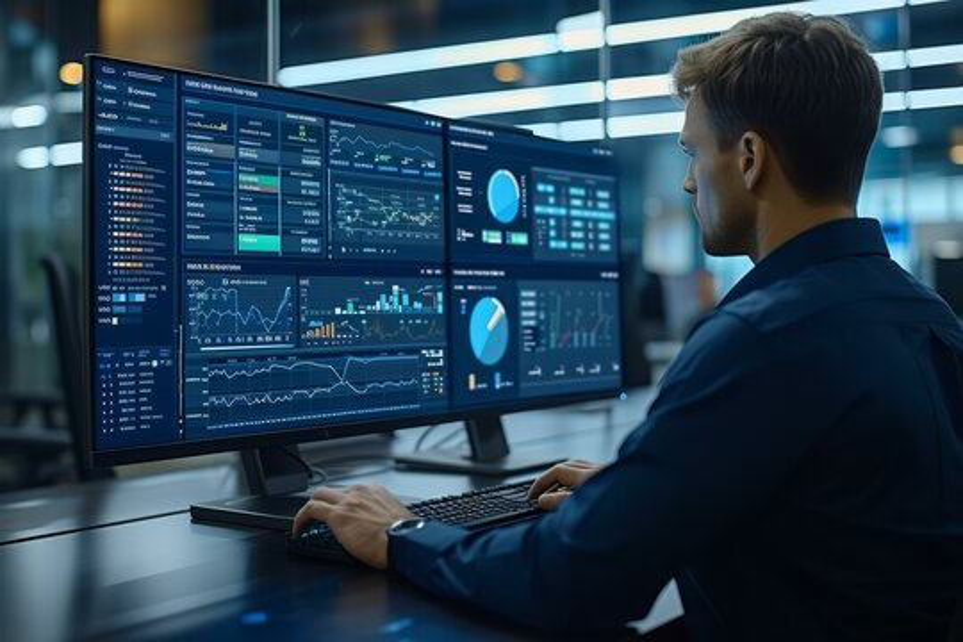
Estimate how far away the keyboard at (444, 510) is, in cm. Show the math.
Opposite edges: (289, 549), (533, 502)
Real size ≈ 31.3 cm
Size in the image = √((533 - 289)² + (549 - 502)²) = 248 px
Focal length ≈ 1020 px
Distance from the camera = focal length × real size / size in the image = 1020 × 31.3 / 248 = 128.7 cm
